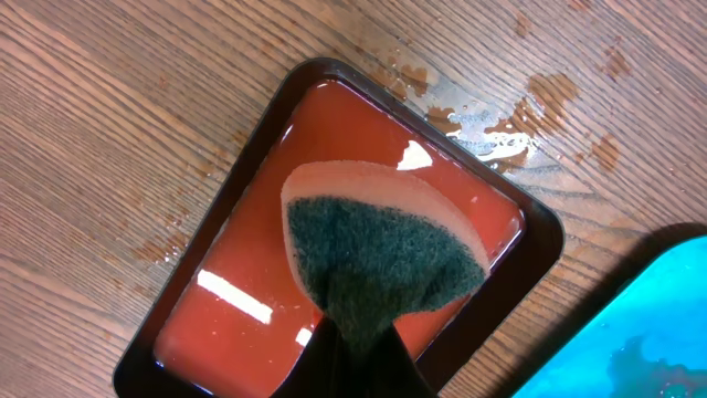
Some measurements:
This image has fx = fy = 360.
As seen in the photo, which lies farther from the camera: pixel column 42, row 175 or pixel column 108, row 383?
=> pixel column 108, row 383
So how far away from us is pixel column 625, row 28 in this picture (centimeters)? Digits only.
=> 21.6
What's the depth to pixel column 220, row 27 (centimeters)? Digits only.
=> 22.3
